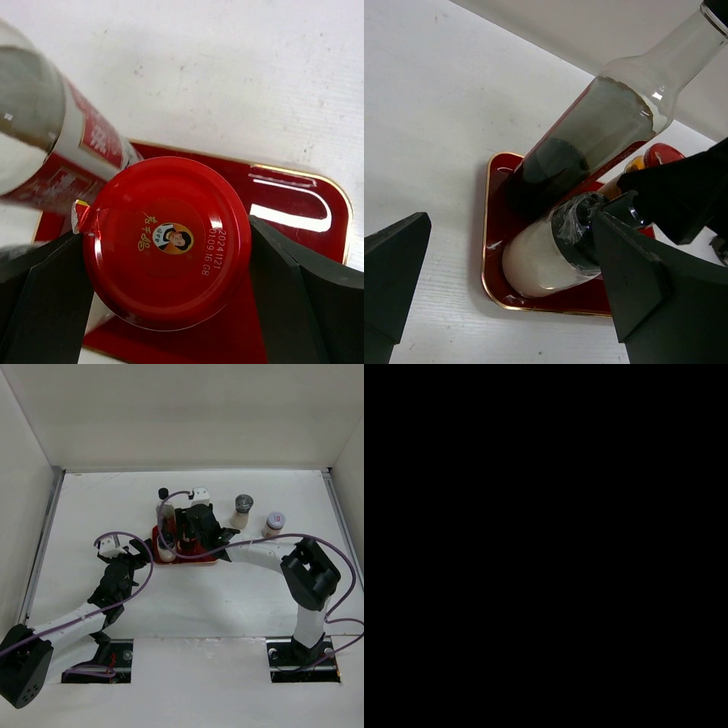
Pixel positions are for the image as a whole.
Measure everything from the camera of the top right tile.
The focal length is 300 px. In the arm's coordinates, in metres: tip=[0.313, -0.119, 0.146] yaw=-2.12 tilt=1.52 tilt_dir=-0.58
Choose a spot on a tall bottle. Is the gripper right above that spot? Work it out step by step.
Tall bottle: at (600, 122)
Spot straight below the gripper: (433, 290)
Offset right in the image ≈ 0.064 m
Offset up in the image ≈ 0.089 m
Image right, in the arm's axes = (cos(yaw), sin(yaw)) = (cos(-2.12), sin(-2.12)) = (-0.522, -0.853)
Image up, in the arm's axes = (-sin(yaw), cos(yaw)) = (0.853, -0.522)
Move = offset right × image right + offset up × image up = 0.064 × (-0.522, -0.853) + 0.089 × (0.853, -0.522) = (0.043, -0.101) m
Goal = tip + move = (0.313, -0.119) + (0.043, -0.101) = (0.356, -0.220) m
Length of the move = √(0.043² + (-0.101)²) = 0.110 m
Lined up (within 0.02 m)? 0.110 ≥ 0.02, so no
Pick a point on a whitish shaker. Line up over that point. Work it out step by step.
Whitish shaker: at (547, 251)
Spot straight below the gripper: (433, 290)
Offset right in the image ≈ 0.061 m
Offset up in the image ≈ 0.016 m
Image right, in the arm's axes = (cos(yaw), sin(yaw)) = (cos(-2.12), sin(-2.12)) = (-0.522, -0.853)
Image up, in the arm's axes = (-sin(yaw), cos(yaw)) = (0.853, -0.522)
Move = offset right × image right + offset up × image up = 0.061 × (-0.522, -0.853) + 0.016 × (0.853, -0.522) = (-0.018, -0.060) m
Goal = tip + move = (0.313, -0.119) + (-0.018, -0.060) = (0.295, -0.179) m
Length of the move = √((-0.018)² + (-0.060)²) = 0.063 m
Lined up to begin with (within 0.02 m)? 0.063 ≥ 0.02, so no
